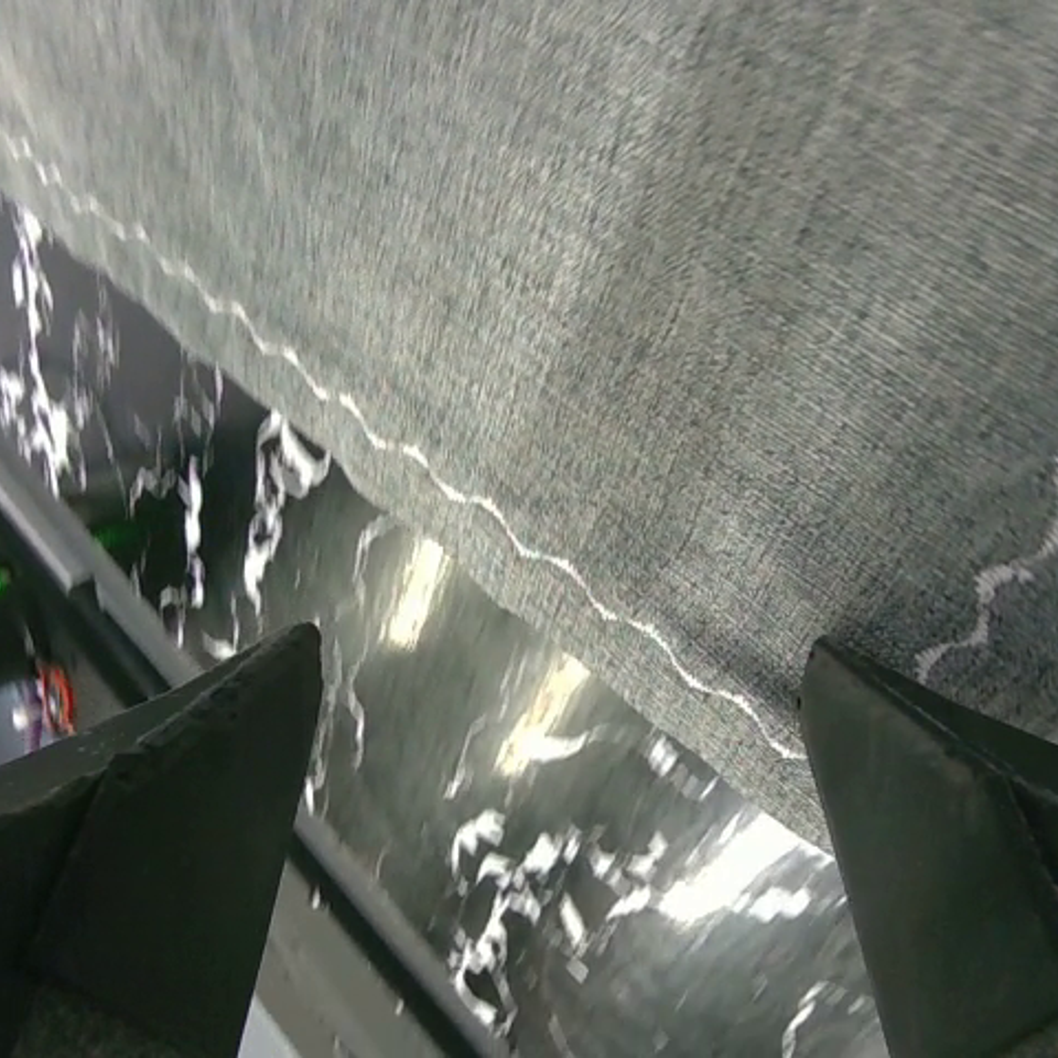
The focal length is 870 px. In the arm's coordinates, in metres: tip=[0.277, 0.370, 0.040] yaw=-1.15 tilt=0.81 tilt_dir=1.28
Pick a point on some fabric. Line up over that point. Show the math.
Fabric: pixel (761, 329)
Where the gripper would land: (637, 598)
Offset right in the image ≈ 0.023 m
Offset up in the image ≈ 0.053 m
Image right, in the arm's axes = (cos(yaw), sin(yaw)) = (cos(-1.15), sin(-1.15)) = (0.408, -0.913)
Image up, in the arm's axes = (-sin(yaw), cos(yaw)) = (0.913, 0.408)
Move = offset right × image right + offset up × image up = 0.023 × (0.408, -0.913) + 0.053 × (0.913, 0.408) = (0.058, 0.001) m
New position = tip + move = (0.277, 0.370) + (0.058, 0.001) = (0.335, 0.371) m
Distance to move = √(0.058² + 0.001²) = 0.058 m
Lined up before moving (within 0.02 m)? 0.058 ≥ 0.02, so no
